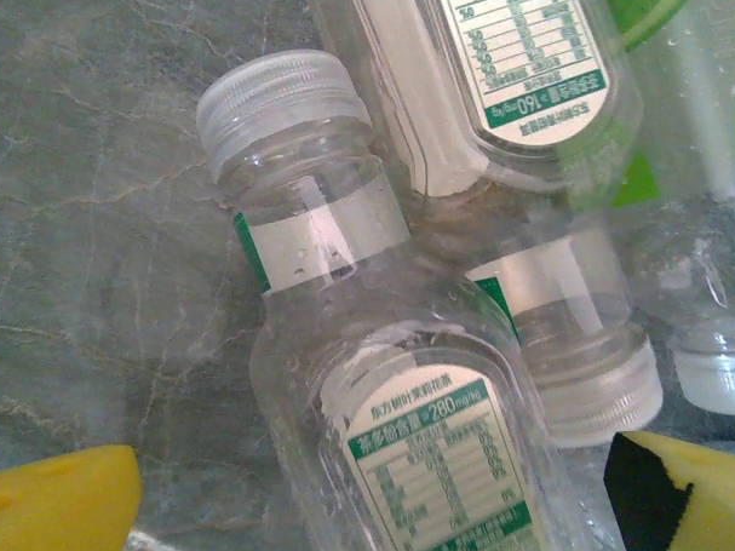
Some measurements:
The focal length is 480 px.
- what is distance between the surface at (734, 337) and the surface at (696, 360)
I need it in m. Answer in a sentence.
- It's about 0.011 m.
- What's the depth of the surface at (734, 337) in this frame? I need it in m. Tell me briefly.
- About 0.130 m.
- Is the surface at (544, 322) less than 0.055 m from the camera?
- nope
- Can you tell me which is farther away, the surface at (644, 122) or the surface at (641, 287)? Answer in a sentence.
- The surface at (641, 287) sits farther back.
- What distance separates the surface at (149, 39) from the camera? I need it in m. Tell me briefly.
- About 0.138 m.
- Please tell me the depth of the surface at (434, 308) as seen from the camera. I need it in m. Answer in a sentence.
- That's 0.100 m.
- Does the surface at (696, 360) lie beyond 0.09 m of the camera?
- yep
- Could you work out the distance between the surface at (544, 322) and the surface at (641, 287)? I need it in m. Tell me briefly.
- approx 0.044 m
